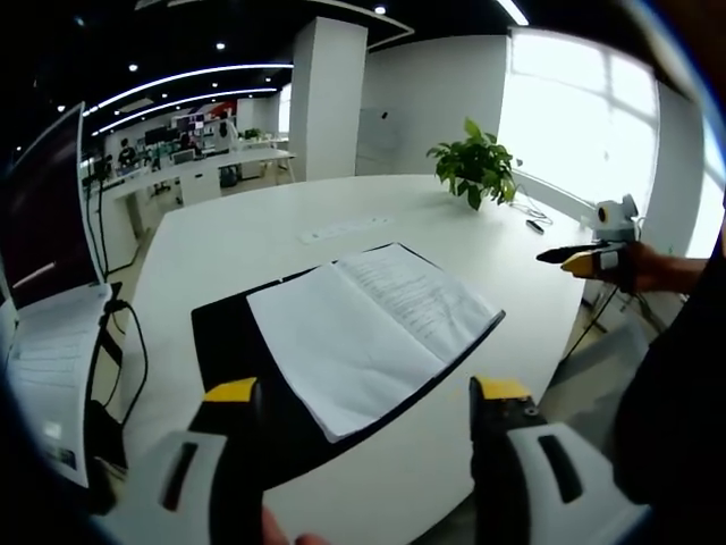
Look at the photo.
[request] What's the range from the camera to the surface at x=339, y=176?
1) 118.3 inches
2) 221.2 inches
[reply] 1
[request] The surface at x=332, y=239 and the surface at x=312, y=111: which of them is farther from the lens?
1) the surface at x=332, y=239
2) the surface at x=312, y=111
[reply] 2
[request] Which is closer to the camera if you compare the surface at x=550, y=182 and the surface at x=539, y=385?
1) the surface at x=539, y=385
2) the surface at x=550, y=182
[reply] 1
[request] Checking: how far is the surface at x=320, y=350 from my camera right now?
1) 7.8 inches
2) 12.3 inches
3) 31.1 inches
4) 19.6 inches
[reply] 2
